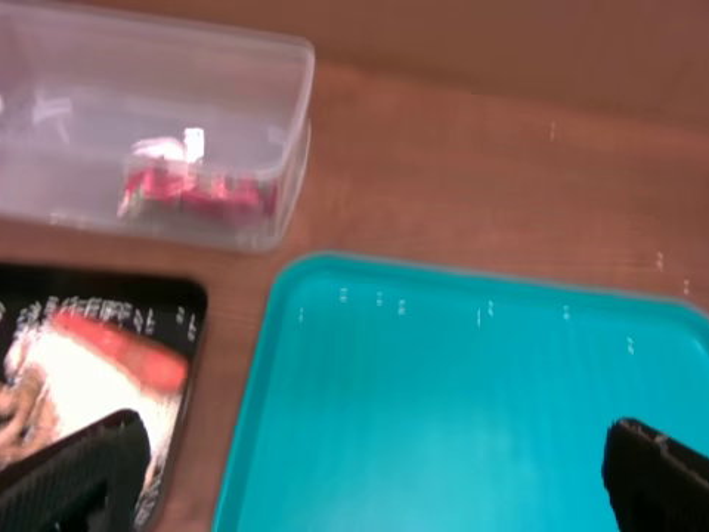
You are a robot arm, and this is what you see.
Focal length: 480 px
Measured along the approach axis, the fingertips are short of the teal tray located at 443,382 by 23.6 cm.
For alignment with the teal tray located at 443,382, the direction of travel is right.
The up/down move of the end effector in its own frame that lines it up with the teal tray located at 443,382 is 18.0 cm down.
